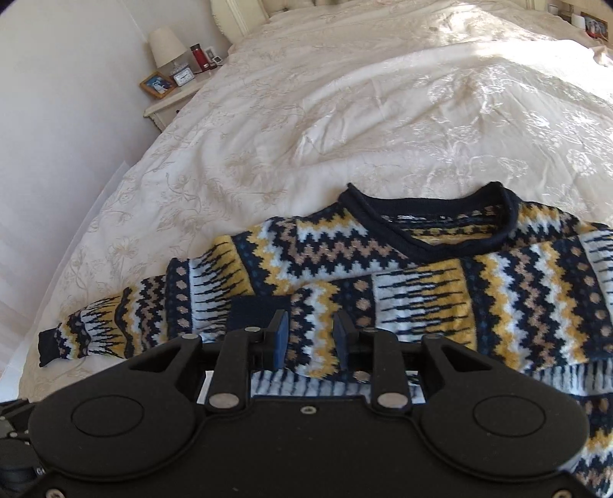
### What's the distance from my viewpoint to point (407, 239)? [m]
approximately 0.275 meters

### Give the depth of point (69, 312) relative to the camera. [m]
approximately 0.347 meters

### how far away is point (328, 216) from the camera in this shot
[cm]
approximately 31.9 centimeters

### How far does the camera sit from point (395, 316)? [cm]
approximately 23.9 centimeters

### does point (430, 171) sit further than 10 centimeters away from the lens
yes

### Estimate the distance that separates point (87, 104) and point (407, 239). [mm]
approximately 1613 millimeters

